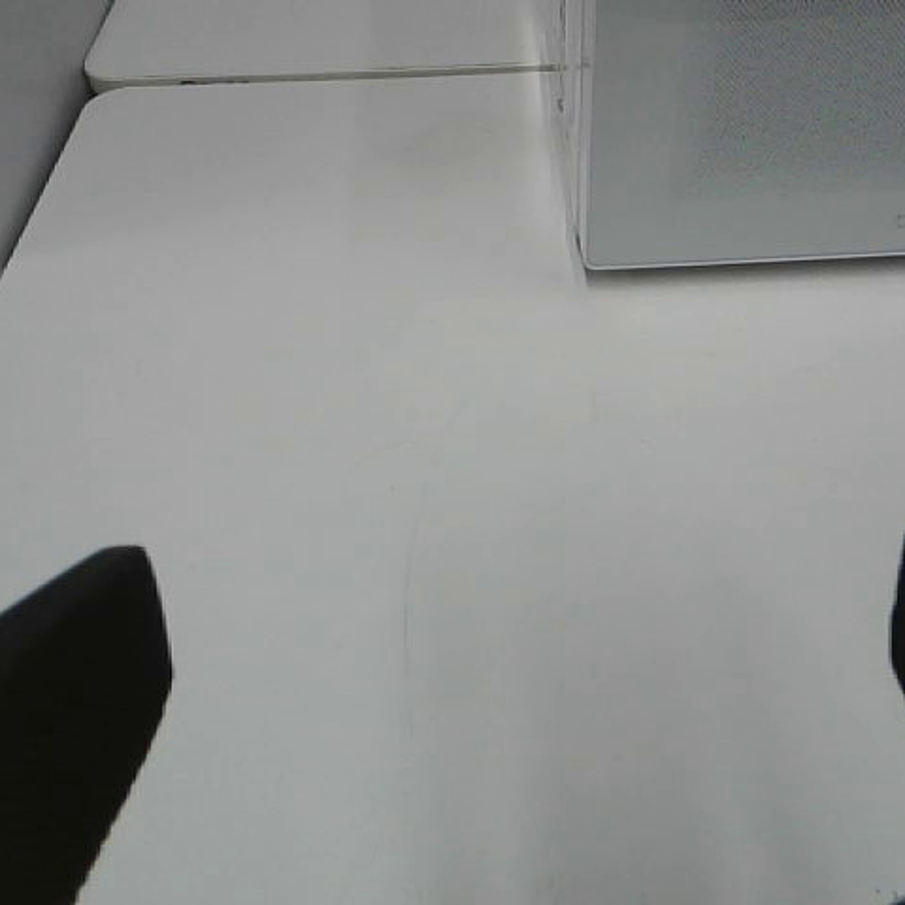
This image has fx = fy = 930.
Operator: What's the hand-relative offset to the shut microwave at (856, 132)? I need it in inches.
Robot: Travel 6.7 inches to the right, 1.4 inches up and 15.3 inches forward.
